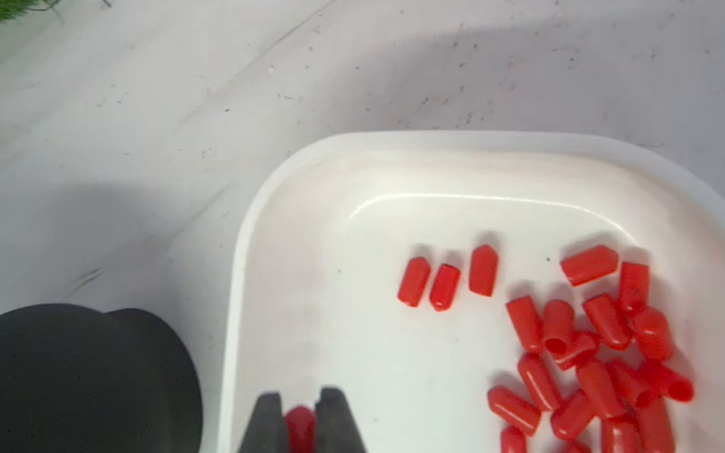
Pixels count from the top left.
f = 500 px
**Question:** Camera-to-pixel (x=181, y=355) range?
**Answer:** Roughly 0.277 m.

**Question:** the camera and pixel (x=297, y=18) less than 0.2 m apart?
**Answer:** No.

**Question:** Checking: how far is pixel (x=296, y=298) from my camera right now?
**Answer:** Roughly 0.235 m.

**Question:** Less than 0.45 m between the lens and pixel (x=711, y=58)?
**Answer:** Yes.

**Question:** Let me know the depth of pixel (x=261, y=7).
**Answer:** Roughly 0.266 m.

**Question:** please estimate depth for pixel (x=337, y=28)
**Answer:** Roughly 0.253 m.

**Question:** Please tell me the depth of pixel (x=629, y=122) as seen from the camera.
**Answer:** Roughly 0.215 m.

